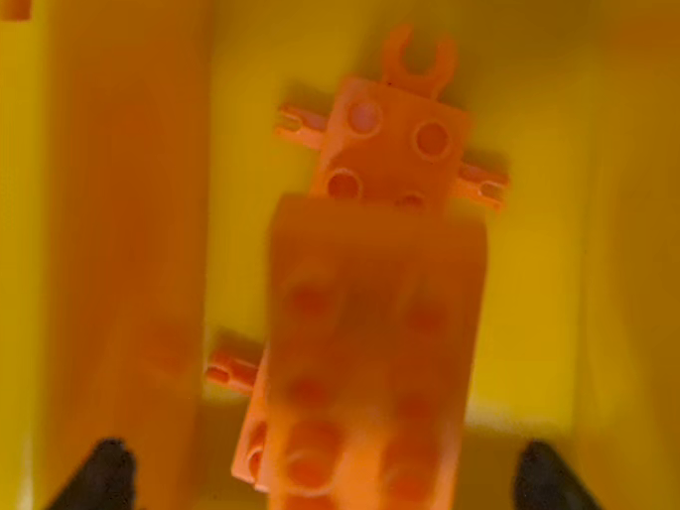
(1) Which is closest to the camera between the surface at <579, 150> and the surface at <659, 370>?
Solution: That would be the surface at <659, 370>.
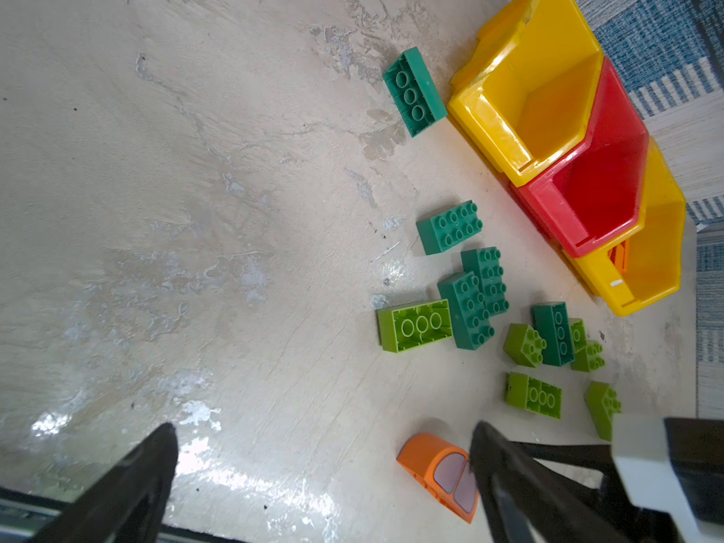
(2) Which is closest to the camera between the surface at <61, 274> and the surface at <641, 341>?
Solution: That would be the surface at <61, 274>.
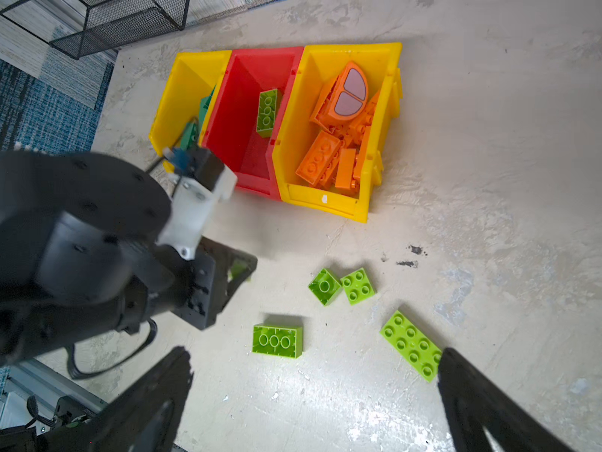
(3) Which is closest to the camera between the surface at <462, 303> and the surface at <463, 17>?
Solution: That would be the surface at <462, 303>.
